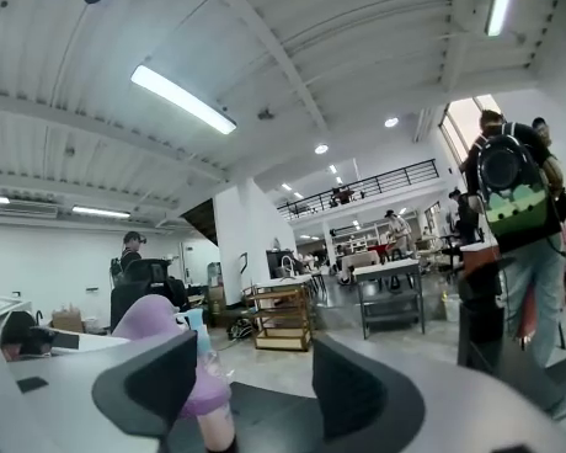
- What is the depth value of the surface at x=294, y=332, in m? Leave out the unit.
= 2.07
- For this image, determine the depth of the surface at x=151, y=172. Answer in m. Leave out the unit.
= 2.77
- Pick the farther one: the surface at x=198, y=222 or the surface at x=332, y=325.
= surface at x=198, y=222
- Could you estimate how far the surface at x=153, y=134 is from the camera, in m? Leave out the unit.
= 2.03
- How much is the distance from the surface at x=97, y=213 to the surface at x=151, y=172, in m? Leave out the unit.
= 1.51
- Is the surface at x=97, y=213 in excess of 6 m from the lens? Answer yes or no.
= no
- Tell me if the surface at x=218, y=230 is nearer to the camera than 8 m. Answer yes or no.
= yes
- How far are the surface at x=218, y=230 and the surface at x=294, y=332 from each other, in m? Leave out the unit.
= 2.43
